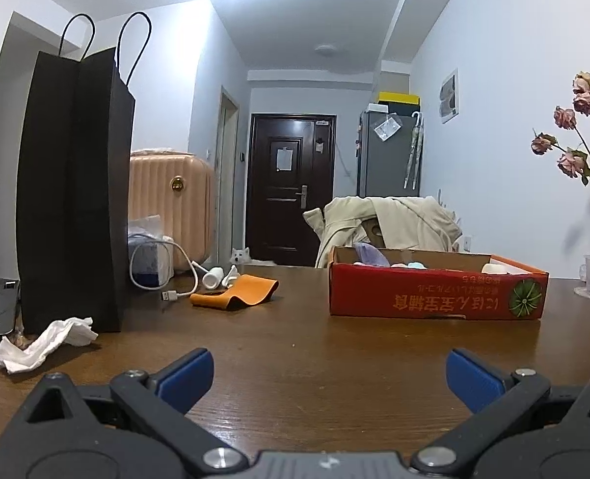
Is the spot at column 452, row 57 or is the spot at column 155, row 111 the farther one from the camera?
spot at column 155, row 111
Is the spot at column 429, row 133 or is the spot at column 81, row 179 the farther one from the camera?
spot at column 429, row 133
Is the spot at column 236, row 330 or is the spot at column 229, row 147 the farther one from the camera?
spot at column 229, row 147
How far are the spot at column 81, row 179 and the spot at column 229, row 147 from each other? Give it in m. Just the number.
4.17
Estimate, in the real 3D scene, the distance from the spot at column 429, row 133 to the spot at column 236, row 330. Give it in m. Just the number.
2.96
